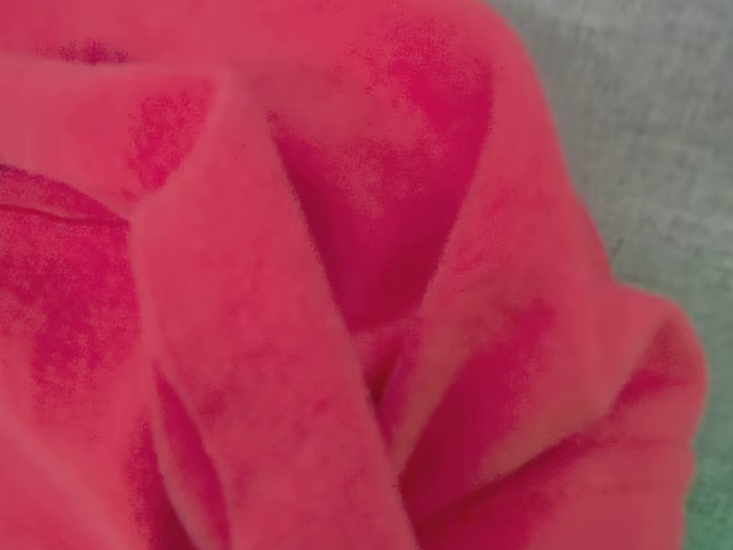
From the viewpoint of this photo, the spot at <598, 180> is 8.8 cm away.
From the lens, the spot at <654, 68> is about 8.6 cm away.
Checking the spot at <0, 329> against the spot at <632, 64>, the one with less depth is the spot at <632, 64>.
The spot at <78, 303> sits 10.9 cm from the camera.
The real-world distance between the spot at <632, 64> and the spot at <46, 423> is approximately 11.1 cm.
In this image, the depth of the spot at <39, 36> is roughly 11.5 cm.
